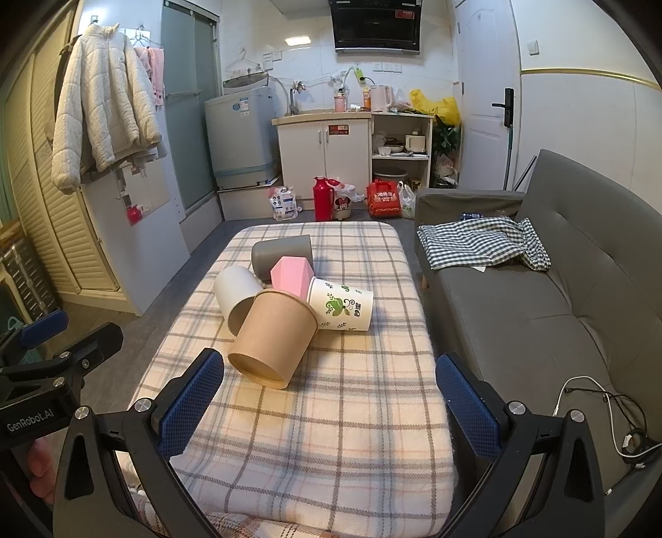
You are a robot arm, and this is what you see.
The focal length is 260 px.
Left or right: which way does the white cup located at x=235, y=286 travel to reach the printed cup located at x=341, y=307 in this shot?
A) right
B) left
A)
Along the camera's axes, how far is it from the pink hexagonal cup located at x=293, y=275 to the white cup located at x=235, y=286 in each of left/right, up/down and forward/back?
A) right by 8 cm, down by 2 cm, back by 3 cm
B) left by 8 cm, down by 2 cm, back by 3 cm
B)
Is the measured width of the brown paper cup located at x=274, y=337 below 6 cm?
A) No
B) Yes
A)
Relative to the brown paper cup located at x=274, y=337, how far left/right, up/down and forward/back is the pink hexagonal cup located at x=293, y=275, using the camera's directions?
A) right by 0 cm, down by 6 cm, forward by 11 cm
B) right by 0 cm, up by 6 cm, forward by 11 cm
B)
